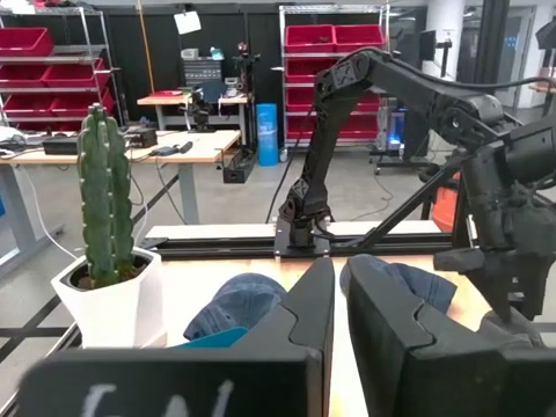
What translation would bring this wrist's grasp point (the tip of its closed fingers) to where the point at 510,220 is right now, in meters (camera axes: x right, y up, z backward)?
(0.243, 0.006, -0.294)

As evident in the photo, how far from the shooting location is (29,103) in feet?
14.481

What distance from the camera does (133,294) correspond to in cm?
53.5

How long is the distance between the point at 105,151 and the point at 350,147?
419.3cm

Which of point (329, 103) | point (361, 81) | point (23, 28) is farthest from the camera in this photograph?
point (23, 28)

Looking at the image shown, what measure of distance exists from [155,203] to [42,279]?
1116mm

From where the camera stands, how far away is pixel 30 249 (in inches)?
104.82

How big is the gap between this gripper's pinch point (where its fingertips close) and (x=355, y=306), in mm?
18

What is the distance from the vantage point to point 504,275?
0.409 meters

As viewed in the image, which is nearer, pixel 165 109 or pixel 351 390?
pixel 351 390

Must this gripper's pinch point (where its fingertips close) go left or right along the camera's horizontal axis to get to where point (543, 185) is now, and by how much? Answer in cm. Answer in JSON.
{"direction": "right", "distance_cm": 27.7}

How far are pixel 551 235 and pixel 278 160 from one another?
4.064 metres

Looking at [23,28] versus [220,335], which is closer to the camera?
[220,335]

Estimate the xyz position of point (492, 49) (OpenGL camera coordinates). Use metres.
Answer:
(0.402, 0.298, -0.670)

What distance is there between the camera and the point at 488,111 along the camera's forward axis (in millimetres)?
425

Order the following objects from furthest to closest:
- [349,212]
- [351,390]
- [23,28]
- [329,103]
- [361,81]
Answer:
[23,28], [349,212], [329,103], [361,81], [351,390]

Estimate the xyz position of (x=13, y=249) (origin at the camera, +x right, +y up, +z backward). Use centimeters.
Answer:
(-183.8, -28.7, -273.5)

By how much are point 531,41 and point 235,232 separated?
5.163m

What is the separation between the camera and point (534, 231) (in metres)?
0.385

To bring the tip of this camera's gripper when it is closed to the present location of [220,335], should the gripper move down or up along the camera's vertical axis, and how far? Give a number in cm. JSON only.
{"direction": "down", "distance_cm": 15.5}

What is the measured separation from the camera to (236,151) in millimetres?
2472

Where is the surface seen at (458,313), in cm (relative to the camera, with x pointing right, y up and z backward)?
(32.3, -18.8, -64.6)

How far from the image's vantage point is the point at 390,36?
413.8cm

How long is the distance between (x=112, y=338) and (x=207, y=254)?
0.342 m

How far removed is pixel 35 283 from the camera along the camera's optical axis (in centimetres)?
236.0

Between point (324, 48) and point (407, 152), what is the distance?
1475mm

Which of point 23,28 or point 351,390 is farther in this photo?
point 23,28
